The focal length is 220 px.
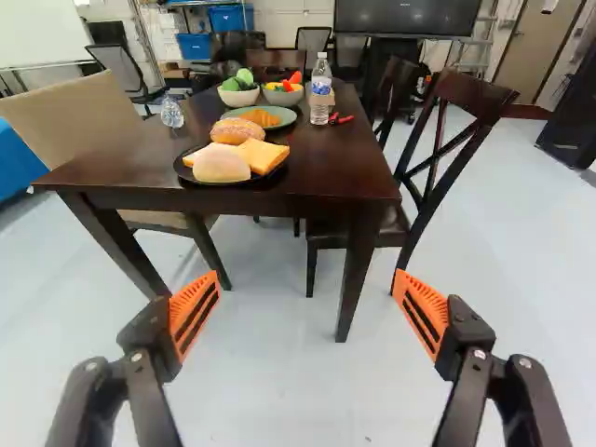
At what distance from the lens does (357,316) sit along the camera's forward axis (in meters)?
0.976

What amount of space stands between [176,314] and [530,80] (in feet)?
18.189

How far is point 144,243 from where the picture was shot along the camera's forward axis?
1.266 metres

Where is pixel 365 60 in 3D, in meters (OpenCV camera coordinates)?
(0.815, -2.374, 3.083)

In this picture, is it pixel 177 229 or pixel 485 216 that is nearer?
pixel 177 229

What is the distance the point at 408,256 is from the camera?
884 millimetres

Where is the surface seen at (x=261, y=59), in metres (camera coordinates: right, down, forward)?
(-0.258, -0.975, 1.254)

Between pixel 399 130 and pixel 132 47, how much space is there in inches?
172.16

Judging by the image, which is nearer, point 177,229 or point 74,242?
point 177,229

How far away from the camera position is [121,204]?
482 mm

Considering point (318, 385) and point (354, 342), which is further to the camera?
point (354, 342)

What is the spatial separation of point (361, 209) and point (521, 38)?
16.379 ft

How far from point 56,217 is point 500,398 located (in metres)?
2.198

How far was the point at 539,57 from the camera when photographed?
3243mm

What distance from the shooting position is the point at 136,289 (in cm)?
103.7

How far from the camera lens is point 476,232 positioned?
4.547 feet

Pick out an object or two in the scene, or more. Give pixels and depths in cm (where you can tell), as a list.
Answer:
- clear bottle (172,112)
- green plate (290,114): 78.6 cm
- upright water bottle (319,90)
- croissant (262,117): 69.4 cm
- table (321,171): 49.7 cm
- seeded bun (237,130): 53.9 cm

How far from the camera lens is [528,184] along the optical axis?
1817mm
